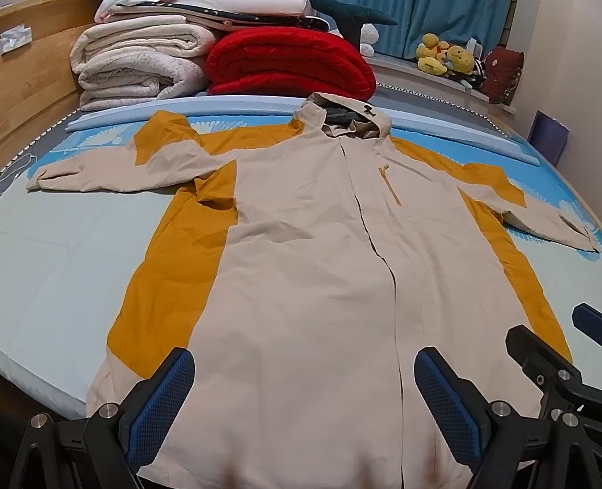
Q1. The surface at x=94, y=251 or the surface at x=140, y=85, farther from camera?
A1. The surface at x=140, y=85.

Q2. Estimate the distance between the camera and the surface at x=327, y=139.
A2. About 0.606m.

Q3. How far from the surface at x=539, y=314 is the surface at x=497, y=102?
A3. About 1.452m.

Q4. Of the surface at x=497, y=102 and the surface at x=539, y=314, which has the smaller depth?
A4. The surface at x=539, y=314.

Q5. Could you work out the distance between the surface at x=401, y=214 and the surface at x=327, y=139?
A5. About 0.271m.

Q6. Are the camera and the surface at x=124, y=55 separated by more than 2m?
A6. No.

